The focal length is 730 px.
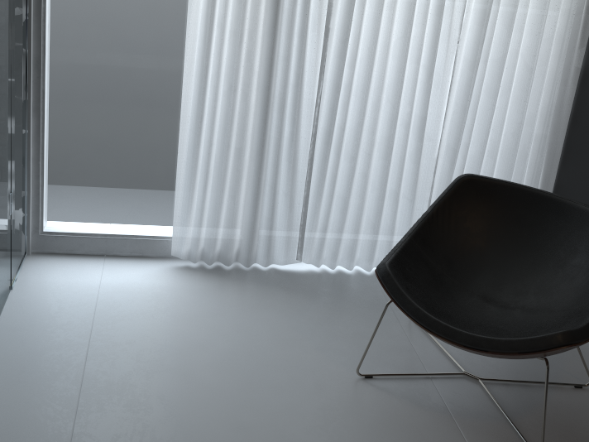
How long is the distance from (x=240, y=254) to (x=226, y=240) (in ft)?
0.38

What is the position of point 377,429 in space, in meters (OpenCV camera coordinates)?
(0.28, 0.70, 2.56)

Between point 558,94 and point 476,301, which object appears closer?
point 476,301

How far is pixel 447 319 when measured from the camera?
8.82 feet

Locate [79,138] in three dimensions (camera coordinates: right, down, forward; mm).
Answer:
(-982, -375, 3291)

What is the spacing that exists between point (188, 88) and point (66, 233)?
92cm

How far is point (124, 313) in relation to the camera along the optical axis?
303 centimetres

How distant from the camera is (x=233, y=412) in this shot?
254 centimetres

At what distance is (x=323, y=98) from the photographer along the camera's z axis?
331 centimetres

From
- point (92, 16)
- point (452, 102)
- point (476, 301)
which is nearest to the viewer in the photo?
point (476, 301)

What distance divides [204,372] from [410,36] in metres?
1.67

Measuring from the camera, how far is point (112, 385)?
8.50 feet

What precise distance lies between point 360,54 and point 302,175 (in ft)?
2.04

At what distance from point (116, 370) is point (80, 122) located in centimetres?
119

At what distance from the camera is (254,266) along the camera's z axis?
357cm

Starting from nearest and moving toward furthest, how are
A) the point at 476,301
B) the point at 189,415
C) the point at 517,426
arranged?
the point at 189,415, the point at 517,426, the point at 476,301

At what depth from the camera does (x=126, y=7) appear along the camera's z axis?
3092mm

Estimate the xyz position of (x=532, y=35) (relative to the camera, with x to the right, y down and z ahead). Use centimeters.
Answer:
(109, -85, 331)

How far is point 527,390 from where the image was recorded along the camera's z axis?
2.88 m

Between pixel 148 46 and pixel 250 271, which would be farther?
pixel 250 271

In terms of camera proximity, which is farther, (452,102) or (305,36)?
(452,102)

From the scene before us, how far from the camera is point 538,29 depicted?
3.28 meters

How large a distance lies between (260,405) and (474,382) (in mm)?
853
